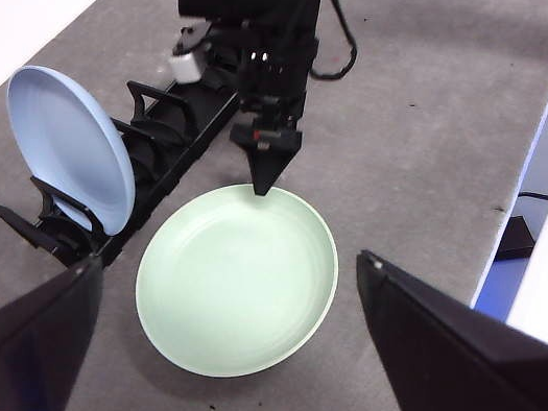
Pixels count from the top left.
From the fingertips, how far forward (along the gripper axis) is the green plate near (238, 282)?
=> The gripper's remaining advance to be level with the green plate near (238, 282) is 29.0 centimetres.
